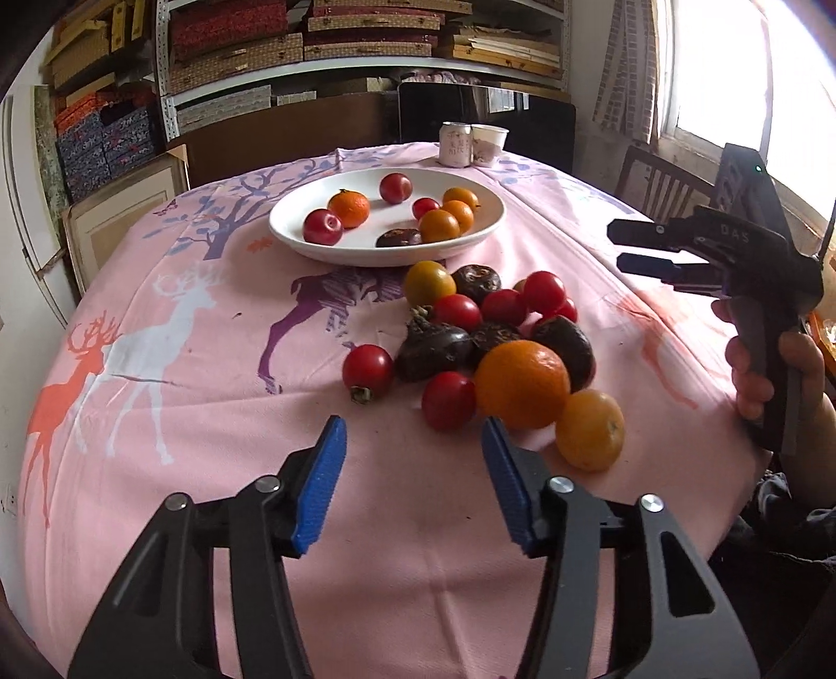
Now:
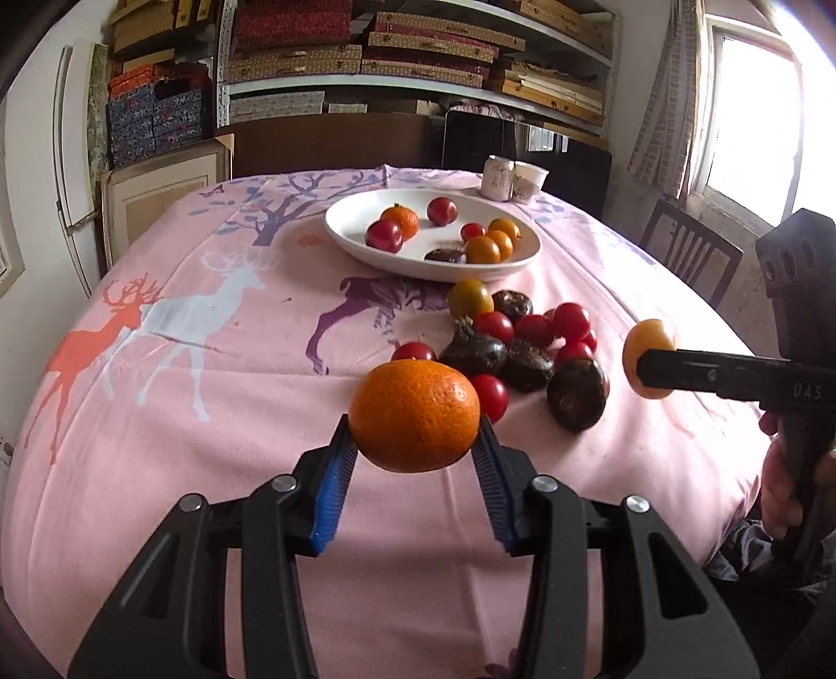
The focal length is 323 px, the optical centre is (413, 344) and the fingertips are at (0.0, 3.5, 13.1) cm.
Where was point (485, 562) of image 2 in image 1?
[463, 589]
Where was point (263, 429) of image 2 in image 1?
[223, 463]
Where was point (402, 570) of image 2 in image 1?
[377, 603]
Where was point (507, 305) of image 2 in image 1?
[470, 283]
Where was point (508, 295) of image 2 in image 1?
[471, 271]
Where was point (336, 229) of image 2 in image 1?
[279, 228]
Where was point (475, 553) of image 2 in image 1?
[450, 580]
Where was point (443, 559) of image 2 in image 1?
[417, 589]
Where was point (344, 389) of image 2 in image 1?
[298, 408]
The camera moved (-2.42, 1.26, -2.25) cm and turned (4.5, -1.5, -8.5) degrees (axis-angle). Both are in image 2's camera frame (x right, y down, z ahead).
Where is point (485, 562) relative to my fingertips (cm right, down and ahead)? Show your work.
Same point in image 1: (463, 589)
Lens distortion: too large to triangulate
Estimated depth ≈ 11.5 cm
Right of the camera ≈ 3.2 cm
Down from the camera ≈ 9.6 cm
From the fingertips = (right, down, depth) - fingertips = (3.2, 9.6, 11.5) - (0.0, 3.5, 13.1) = (3.2, 6.1, -1.6) cm
Is that point where the fingertips would close? no
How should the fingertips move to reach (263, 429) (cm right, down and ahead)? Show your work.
Same point in image 1: (223, 463)
Lens distortion: too large to triangulate
Estimated depth ≈ 16.6 cm
Right of the camera ≈ -8.6 cm
Down from the camera ≈ 4.9 cm
From the fingertips = (right, down, depth) - fingertips = (-8.6, 4.9, 16.6) - (0.0, 3.5, 13.1) = (-8.6, 1.4, 3.5) cm
Is that point where the fingertips would close? no
